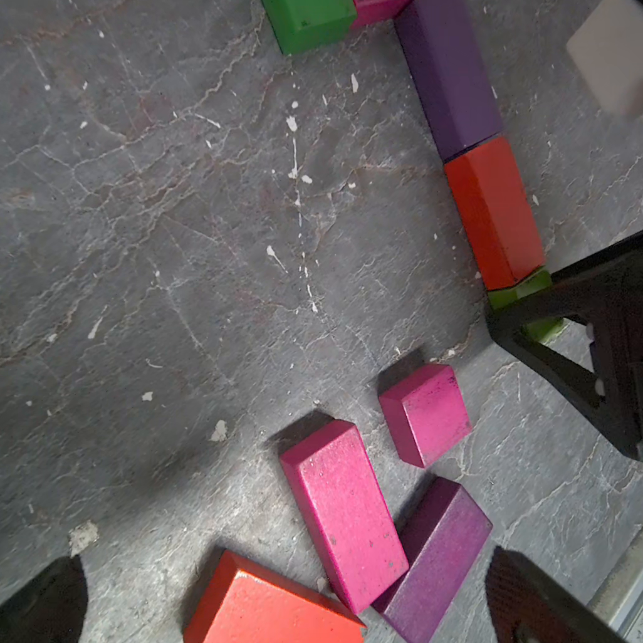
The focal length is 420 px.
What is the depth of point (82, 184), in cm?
13.3
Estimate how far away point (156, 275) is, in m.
0.142
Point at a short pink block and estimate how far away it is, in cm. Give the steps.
Pixel: (425, 412)
Edges: (389, 429), (464, 403)
Span in pixels = √((464 − 389)² + (429 − 403)²) = 79 px
Actual span ≈ 3.4 cm
Distance from the camera = focal length × actual span / span in pixels = 420 × 3.4 / 79 = 18.1 cm
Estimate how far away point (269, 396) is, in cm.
15.9
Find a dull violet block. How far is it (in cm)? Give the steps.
Pixel: (436, 566)
Edges: (392, 626), (467, 492)
Span in pixels = √((467 − 392)² + (626 − 492)²) = 154 px
Actual span ≈ 6.0 cm
Distance from the camera = focal length × actual span / span in pixels = 420 × 6.0 / 154 = 16.4 cm
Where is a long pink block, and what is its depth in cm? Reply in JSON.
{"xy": [341, 514], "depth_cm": 15.4}
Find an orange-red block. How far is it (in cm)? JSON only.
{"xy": [274, 630], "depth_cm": 14.2}
